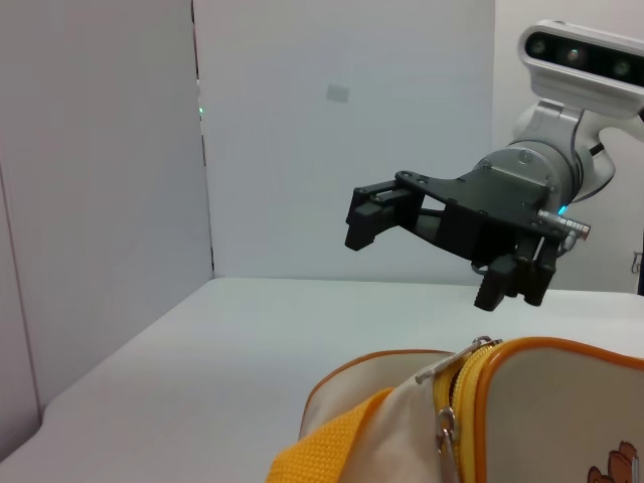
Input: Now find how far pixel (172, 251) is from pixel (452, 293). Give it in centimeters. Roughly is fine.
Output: 37 cm
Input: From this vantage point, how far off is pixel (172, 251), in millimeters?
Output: 793 mm
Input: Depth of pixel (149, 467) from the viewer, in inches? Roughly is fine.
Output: 18 in
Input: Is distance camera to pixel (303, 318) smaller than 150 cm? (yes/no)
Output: yes
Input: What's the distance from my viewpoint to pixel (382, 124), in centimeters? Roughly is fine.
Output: 82 cm
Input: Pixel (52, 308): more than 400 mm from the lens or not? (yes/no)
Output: yes
